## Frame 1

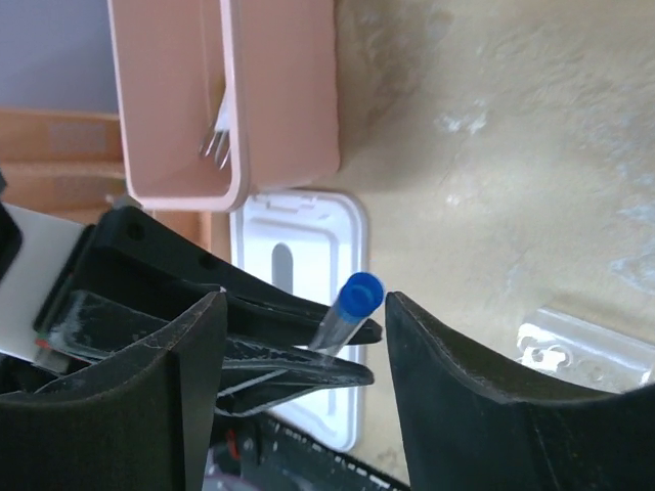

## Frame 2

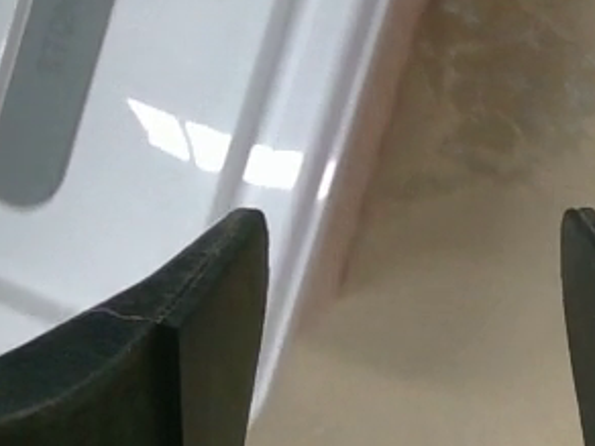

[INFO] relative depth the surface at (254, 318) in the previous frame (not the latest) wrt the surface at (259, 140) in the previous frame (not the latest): -16 cm
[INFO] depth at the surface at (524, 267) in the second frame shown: 41 cm
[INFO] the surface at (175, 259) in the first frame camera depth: 18 cm
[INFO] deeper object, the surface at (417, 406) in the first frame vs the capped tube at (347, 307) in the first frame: the capped tube at (347, 307) in the first frame
